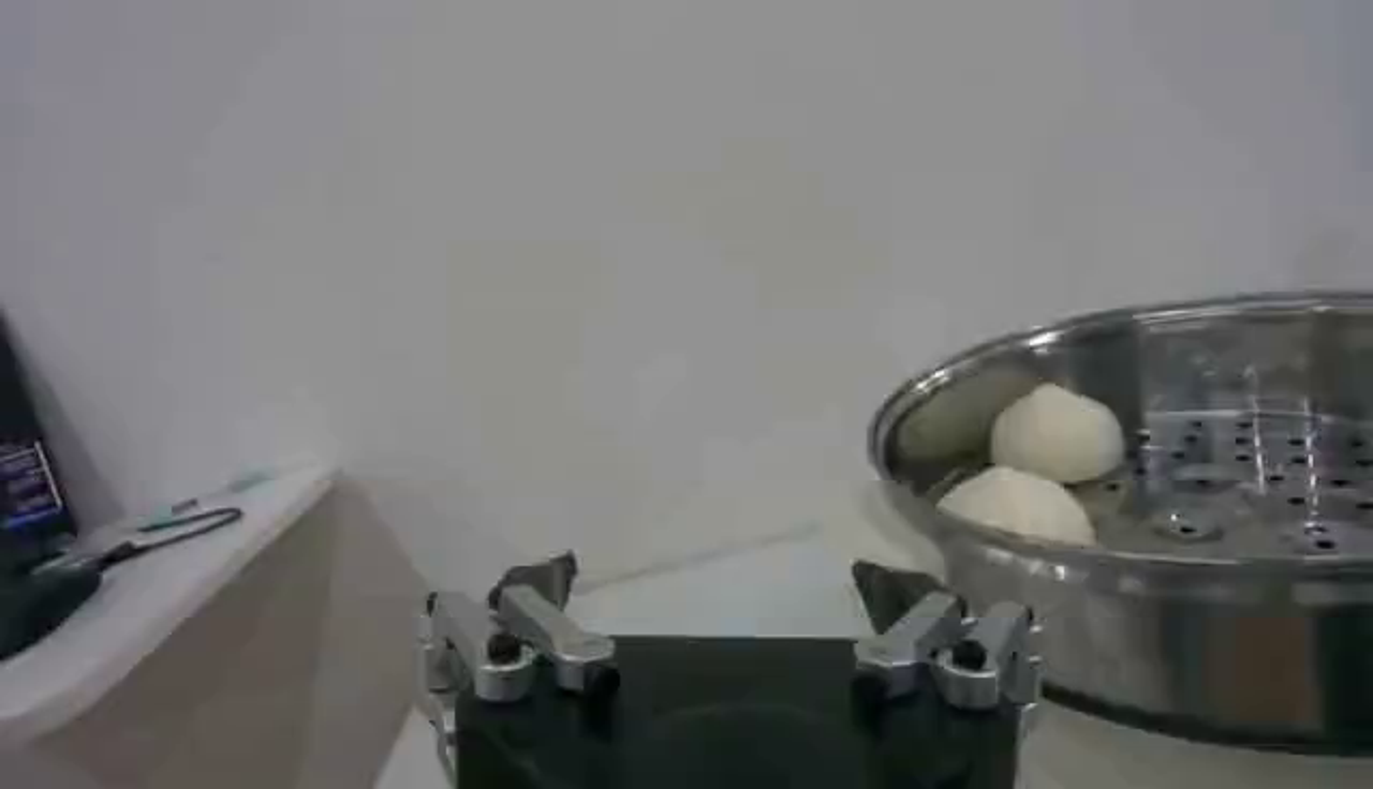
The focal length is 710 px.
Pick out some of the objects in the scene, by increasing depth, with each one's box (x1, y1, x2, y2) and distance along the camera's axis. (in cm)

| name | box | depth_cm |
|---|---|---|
| metal steamer pot | [869, 294, 1373, 753] | 21.9 |
| white steamed bun | [938, 467, 1094, 545] | 34.2 |
| white steamed bun | [991, 384, 1124, 485] | 42.0 |
| black cable | [97, 508, 245, 570] | 66.1 |

